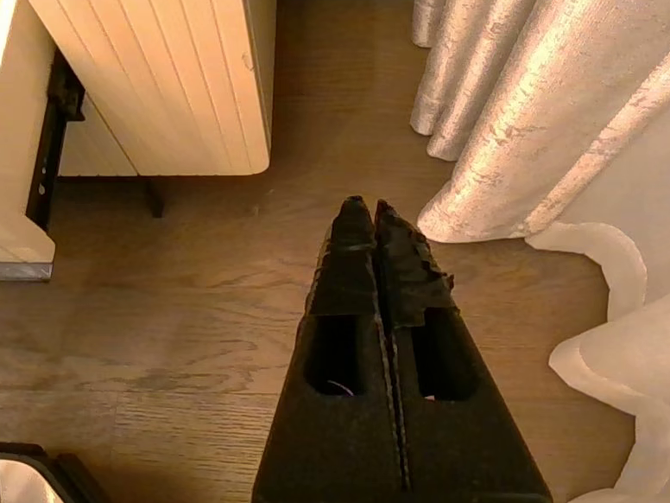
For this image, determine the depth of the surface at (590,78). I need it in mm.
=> 458 mm.
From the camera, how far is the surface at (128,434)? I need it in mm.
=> 640 mm.
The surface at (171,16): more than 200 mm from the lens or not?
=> Yes.
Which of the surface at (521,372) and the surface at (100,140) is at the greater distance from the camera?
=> The surface at (521,372).
